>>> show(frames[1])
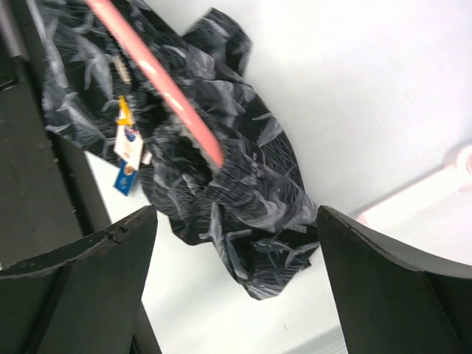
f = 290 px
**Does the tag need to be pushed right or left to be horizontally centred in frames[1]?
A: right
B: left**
A

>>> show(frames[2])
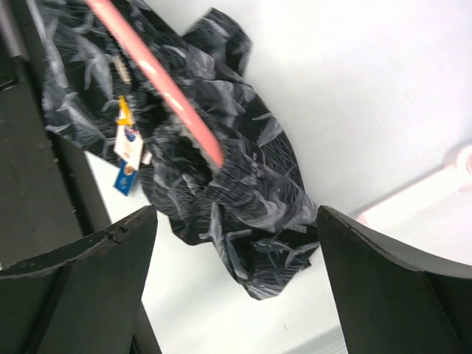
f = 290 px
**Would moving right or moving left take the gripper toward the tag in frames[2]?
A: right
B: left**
B

